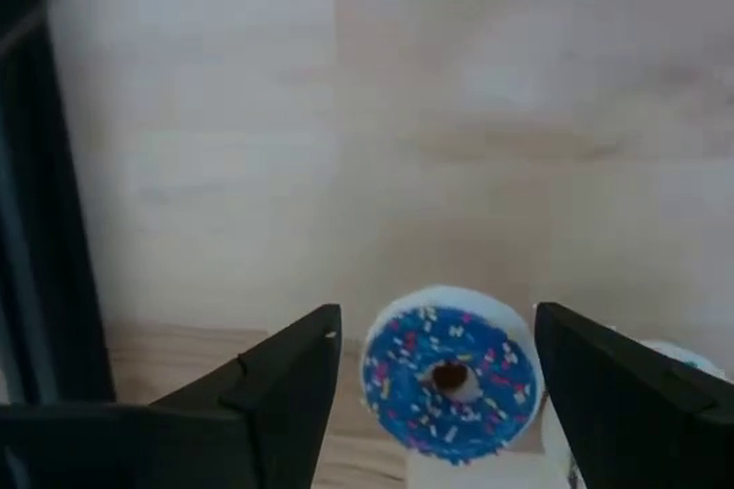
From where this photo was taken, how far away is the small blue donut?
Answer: Maybe 11.4 cm.
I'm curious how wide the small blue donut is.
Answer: About 4.3 cm.
